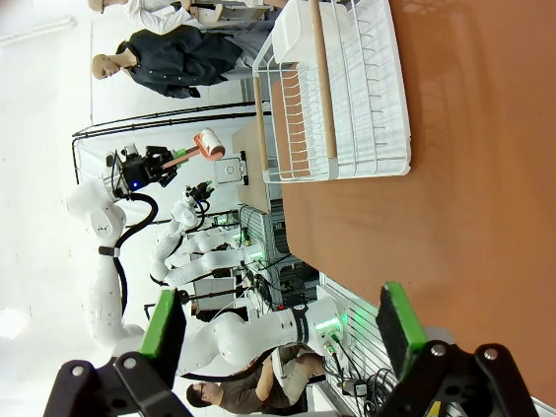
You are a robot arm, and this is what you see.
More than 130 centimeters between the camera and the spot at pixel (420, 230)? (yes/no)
no
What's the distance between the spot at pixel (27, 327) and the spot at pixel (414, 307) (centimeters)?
My estimate is 470.7 centimeters.
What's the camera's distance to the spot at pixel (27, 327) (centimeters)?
353.3 centimeters from the camera.
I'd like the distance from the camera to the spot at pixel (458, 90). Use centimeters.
40.3 centimeters or so.
